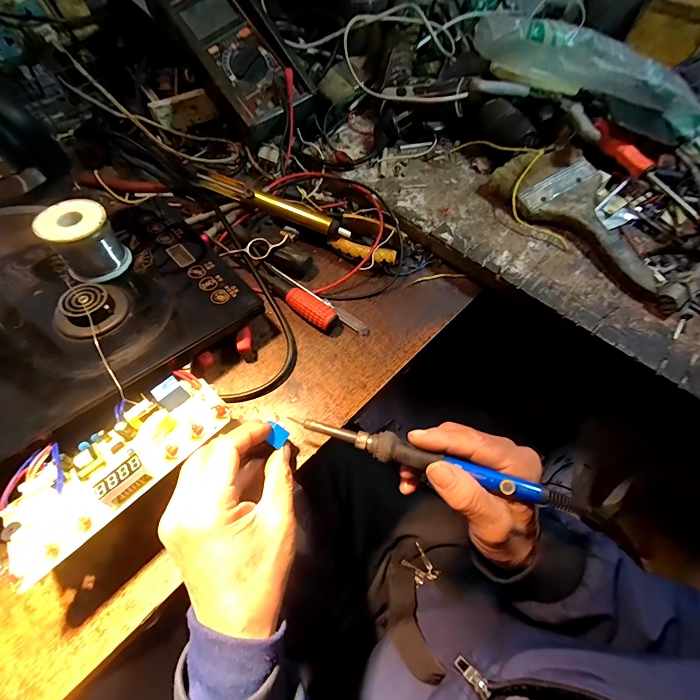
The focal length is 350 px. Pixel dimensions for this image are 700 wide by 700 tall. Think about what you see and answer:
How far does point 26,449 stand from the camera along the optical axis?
0.25m

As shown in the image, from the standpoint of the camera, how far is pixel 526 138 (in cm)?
40.9

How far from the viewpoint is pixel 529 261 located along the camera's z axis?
371 mm

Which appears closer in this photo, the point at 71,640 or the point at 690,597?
the point at 71,640

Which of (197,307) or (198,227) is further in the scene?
(198,227)

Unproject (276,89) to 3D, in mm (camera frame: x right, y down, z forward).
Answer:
(-92, -324, 437)

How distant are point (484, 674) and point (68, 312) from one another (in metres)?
0.41

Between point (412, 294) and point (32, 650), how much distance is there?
1.344ft

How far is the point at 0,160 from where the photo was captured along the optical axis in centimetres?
39.4

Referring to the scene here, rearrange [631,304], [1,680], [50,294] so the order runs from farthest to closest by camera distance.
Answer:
[631,304] > [50,294] > [1,680]

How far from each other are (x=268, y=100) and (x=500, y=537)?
52.5cm

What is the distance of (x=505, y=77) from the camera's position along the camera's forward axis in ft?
1.51

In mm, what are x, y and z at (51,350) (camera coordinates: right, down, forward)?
(-235, 0, 276)

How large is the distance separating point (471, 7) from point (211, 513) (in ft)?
2.64

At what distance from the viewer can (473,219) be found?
0.40 metres

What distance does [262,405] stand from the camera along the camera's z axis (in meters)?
0.32

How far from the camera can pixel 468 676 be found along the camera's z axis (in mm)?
254

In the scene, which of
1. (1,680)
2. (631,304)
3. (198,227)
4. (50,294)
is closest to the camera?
(1,680)

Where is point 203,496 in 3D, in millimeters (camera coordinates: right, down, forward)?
(-89, 89, 214)

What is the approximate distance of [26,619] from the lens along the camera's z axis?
0.24 metres

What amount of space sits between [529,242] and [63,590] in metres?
0.51

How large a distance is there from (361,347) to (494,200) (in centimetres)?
23.9
